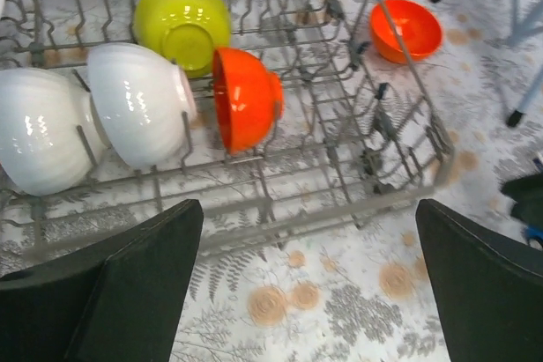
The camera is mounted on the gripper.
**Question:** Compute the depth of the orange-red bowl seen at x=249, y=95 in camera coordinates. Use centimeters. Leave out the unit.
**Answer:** 35.0

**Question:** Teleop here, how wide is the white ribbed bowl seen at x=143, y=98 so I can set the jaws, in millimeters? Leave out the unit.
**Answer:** 75

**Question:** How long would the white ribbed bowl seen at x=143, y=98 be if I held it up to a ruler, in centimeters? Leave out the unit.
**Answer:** 10.6

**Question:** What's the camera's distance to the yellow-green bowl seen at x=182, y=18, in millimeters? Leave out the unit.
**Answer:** 399

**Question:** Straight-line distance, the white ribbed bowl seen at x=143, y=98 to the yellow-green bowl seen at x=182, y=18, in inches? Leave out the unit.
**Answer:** 5.3

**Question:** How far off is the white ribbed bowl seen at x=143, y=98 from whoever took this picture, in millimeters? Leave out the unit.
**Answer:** 309

